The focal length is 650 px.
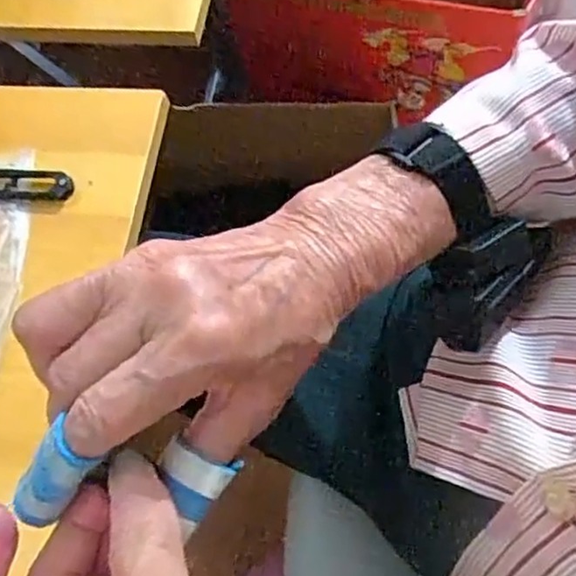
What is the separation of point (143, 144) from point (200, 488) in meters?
0.278

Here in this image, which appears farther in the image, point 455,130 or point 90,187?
point 90,187

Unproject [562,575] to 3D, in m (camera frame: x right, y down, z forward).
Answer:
(0.098, 0.103, 0.229)

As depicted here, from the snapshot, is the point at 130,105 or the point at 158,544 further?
the point at 130,105

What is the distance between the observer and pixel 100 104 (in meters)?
0.454

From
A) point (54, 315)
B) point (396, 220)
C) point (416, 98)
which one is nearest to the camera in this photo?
point (54, 315)

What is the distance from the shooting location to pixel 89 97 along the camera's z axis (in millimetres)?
458

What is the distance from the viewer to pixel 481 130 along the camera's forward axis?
0.274 m

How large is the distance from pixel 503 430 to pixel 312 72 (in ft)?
2.062

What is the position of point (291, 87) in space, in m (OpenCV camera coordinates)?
(0.005, -0.260, 0.832)

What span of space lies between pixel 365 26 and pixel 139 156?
39.1cm

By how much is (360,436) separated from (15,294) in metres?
0.221

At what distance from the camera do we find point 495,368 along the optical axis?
0.937ft

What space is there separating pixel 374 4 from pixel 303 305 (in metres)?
0.547

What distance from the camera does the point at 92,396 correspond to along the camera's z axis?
208 mm

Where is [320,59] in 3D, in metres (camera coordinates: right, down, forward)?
(0.040, -0.277, 0.778)

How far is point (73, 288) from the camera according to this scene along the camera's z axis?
22.1 cm

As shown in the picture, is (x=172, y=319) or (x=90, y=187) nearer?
(x=172, y=319)

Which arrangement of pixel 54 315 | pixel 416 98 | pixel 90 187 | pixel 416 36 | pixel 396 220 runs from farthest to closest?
pixel 416 98, pixel 416 36, pixel 90 187, pixel 396 220, pixel 54 315

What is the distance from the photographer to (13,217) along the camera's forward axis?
419 mm

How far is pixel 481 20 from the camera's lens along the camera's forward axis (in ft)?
2.190

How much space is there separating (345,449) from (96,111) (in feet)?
0.919

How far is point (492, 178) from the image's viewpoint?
0.899 feet
